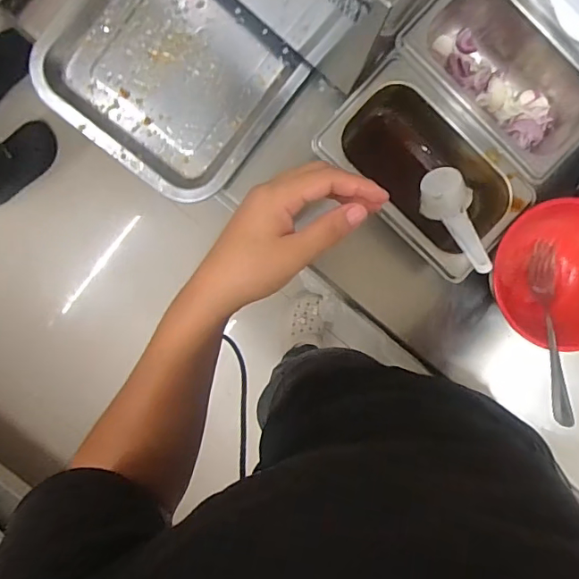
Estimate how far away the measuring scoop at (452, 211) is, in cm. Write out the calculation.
Opposite edges: (449, 166), (478, 273)
Real size ≈ 9.5 cm
Size in pixels = sqrt((478 - 449)^2 + (273 - 166)^2) = 111 px
Focal length ≈ 500 px
Depth = focal length * real size / size in pixels = 500 * 9.5 / 111 = 42.8 cm
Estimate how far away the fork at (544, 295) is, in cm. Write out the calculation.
Opposite edges: (538, 241), (560, 426)
Real size ≈ 16.1 cm
Size in pixels = sqrt((560 - 538)^2 + (426 - 241)^2) = 186 px
Depth = focal length * real size / size in pixels = 500 * 16.1 / 186 = 43.3 cm
